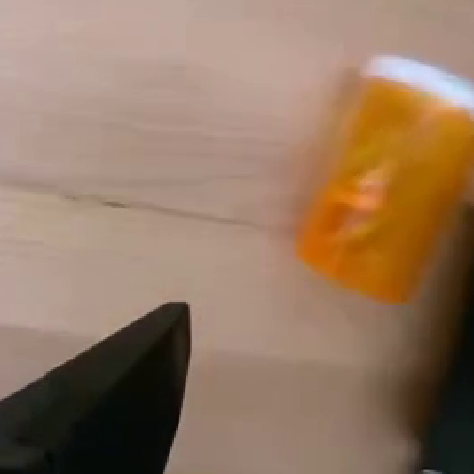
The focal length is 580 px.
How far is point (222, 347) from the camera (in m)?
0.209
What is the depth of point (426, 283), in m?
0.223
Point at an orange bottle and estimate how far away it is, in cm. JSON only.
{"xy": [393, 176], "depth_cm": 17.0}
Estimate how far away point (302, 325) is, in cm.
21.5
